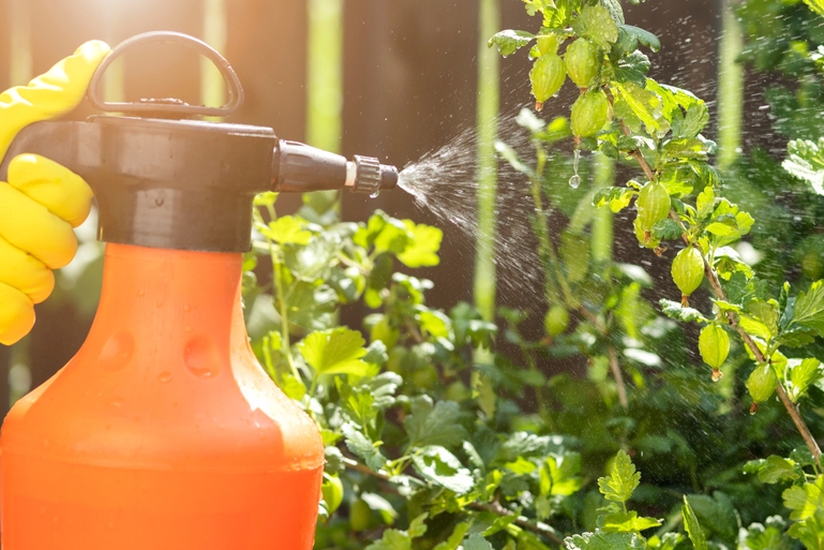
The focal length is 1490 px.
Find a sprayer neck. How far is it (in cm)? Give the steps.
Location: (169, 299)
Edge pixels: (101, 297), (239, 301)
Span in the image = √((239 - 101)² + (301 - 297)²) = 138 px
Actual span ≈ 5.4 cm
Distance from the camera = focal length · actual span / span in the image = 1490 · 5.4 / 138 = 58.3 cm
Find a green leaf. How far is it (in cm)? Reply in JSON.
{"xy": [695, 536], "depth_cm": 52.9}
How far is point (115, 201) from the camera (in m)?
0.587
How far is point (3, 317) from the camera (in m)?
0.605
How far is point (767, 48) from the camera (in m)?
0.737
